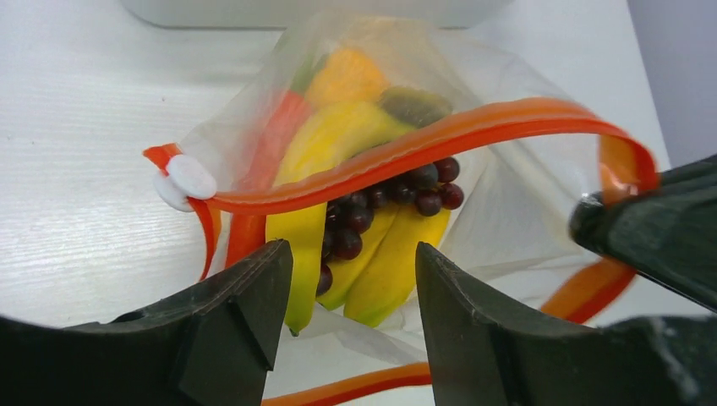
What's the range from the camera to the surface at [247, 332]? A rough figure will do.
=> around 101mm
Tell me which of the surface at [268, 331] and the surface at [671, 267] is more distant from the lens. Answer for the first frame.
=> the surface at [268, 331]
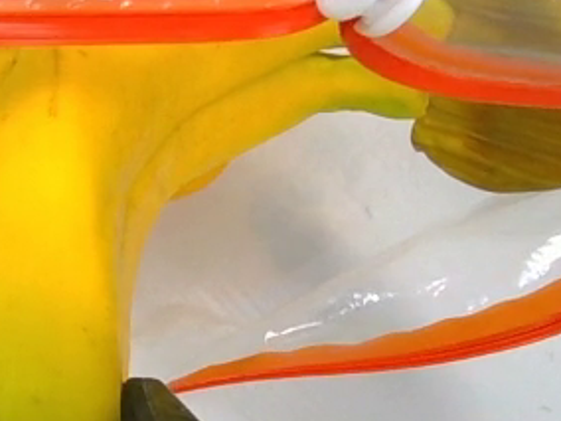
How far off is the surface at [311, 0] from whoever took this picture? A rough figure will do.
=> around 141mm
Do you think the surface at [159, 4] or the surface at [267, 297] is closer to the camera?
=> the surface at [159, 4]
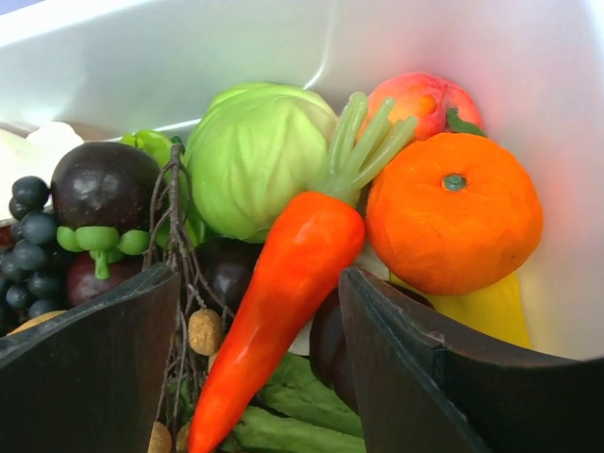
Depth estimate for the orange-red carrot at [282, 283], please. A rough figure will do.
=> around 192mm
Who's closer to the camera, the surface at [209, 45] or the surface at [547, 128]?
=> the surface at [547, 128]
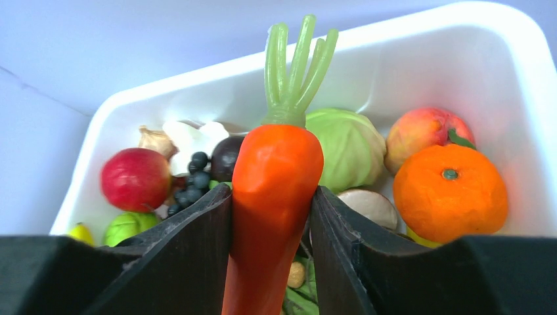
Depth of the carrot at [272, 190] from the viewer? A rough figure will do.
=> around 118mm
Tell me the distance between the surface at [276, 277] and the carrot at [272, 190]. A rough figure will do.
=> around 42mm
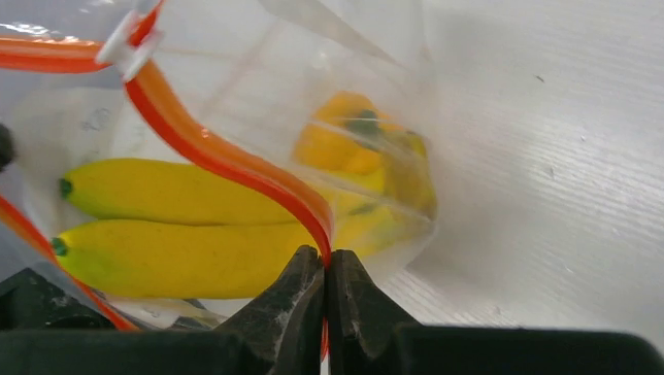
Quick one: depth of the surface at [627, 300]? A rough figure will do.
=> around 241mm
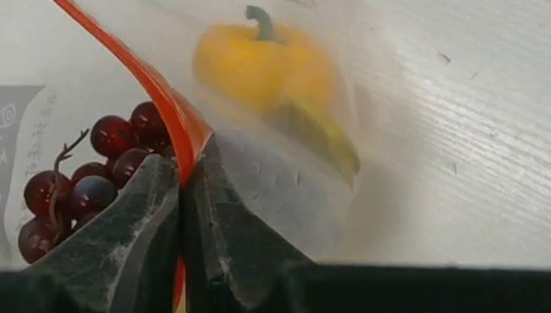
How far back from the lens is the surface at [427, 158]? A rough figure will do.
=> around 348mm
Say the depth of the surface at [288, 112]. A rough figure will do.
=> around 337mm
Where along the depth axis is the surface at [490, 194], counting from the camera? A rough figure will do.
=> around 333mm
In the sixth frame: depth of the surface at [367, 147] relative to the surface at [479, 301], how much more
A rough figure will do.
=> around 326mm
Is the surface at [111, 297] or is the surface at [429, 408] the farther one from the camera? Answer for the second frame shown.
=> the surface at [429, 408]
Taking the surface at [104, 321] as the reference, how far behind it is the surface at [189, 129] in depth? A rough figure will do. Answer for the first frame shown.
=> around 44mm
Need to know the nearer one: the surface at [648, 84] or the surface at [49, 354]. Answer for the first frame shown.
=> the surface at [49, 354]
